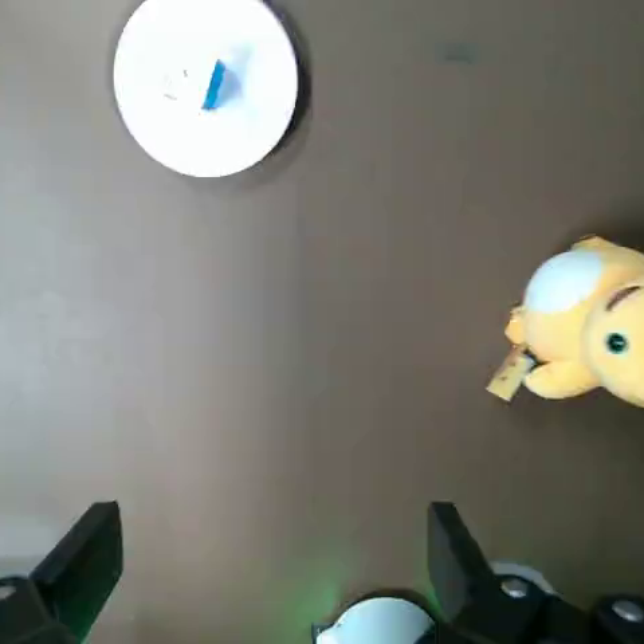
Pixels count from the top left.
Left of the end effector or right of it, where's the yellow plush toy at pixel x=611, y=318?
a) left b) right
b
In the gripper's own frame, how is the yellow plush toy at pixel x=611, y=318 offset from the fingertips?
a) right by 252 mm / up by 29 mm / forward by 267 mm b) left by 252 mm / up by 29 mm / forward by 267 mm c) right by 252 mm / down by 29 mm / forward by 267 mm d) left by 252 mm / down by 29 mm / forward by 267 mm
a
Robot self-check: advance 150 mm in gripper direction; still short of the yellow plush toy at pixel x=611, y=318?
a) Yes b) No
a
